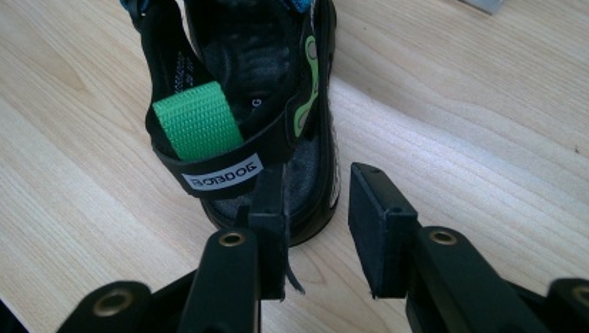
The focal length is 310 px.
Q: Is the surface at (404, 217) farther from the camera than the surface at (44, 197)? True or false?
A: False
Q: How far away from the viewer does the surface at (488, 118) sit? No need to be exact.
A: 169 mm or so.
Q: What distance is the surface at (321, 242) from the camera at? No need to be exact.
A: 163 mm, roughly.
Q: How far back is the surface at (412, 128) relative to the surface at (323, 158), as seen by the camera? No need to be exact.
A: 31 mm.
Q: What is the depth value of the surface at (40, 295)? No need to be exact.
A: 174 mm, roughly.
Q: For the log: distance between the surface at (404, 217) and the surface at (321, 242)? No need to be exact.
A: That's roughly 95 mm.
